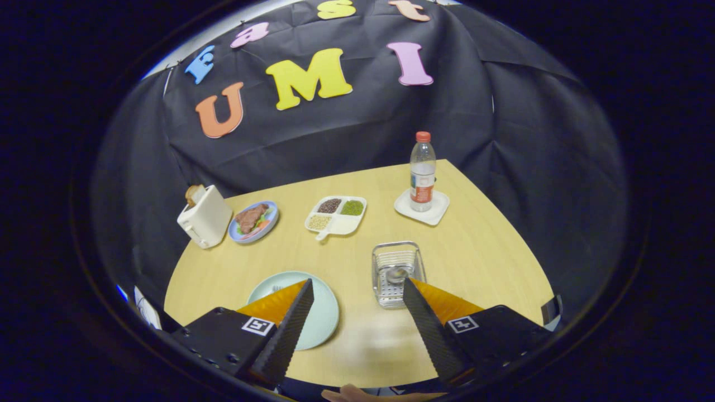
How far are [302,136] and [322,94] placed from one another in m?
0.239

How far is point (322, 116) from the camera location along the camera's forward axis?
67.3cm

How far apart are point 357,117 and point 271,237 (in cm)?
63.0

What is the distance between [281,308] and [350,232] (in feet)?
1.080

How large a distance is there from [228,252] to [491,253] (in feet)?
2.264

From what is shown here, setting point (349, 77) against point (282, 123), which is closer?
point (349, 77)

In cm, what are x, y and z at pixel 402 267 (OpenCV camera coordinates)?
(7.3, 13.1, 30.4)

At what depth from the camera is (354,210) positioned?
480 millimetres

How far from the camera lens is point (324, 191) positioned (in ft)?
2.044

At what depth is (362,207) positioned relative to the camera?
487 millimetres

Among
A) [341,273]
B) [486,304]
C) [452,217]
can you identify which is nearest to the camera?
[486,304]

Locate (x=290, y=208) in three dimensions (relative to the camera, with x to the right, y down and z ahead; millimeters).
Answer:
(-239, 14, 568)

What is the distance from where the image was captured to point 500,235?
1.001 feet

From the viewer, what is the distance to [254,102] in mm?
565

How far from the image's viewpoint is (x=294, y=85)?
0.560 m

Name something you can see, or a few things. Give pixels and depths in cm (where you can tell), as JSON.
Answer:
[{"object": "water bottle", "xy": [423, 173]}, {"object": "fork", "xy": [277, 288]}, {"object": "white toaster", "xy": [204, 223]}, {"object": "wire cutlery holder", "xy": [395, 271]}, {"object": "white coaster", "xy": [437, 209], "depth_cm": 42.3}, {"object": "wooden table", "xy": [480, 257], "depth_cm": 28.3}]

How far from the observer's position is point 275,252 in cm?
40.8

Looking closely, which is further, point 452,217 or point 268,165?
point 268,165
